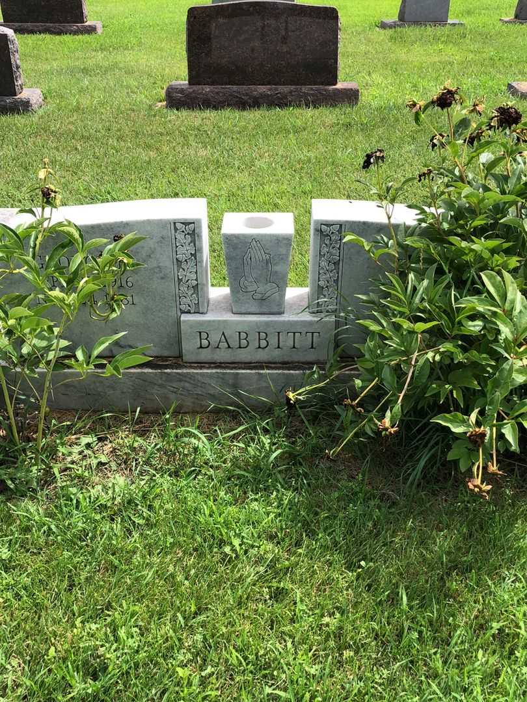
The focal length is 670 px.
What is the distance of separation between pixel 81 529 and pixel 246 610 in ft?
2.06

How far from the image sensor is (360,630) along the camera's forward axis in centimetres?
193

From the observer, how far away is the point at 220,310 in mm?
2816

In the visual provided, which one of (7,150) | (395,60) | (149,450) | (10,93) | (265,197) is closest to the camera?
(149,450)

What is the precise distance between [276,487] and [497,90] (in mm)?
5996

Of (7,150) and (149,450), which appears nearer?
(149,450)

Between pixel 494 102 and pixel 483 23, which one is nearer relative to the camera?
pixel 494 102

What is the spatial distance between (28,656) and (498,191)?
2.12 m

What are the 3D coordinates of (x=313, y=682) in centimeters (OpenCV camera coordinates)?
(13, 89, 180)

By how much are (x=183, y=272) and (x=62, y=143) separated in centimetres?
344

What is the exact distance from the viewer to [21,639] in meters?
1.91

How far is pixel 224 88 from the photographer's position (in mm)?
6535

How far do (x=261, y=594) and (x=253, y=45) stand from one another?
19.1ft

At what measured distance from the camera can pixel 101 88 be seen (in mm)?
7160

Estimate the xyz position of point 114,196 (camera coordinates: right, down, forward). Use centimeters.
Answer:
(-102, -105, 458)

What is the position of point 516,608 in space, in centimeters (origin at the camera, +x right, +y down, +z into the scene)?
(74, 76, 198)

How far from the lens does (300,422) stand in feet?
8.98

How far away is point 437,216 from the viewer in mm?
2408

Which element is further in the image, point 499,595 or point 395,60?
point 395,60

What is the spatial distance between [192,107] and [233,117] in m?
0.59

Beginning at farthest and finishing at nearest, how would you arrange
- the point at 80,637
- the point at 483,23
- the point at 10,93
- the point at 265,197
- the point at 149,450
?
the point at 483,23 > the point at 10,93 > the point at 265,197 > the point at 149,450 > the point at 80,637

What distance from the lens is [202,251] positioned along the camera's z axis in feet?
8.70

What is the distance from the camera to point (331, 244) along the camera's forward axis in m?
2.65
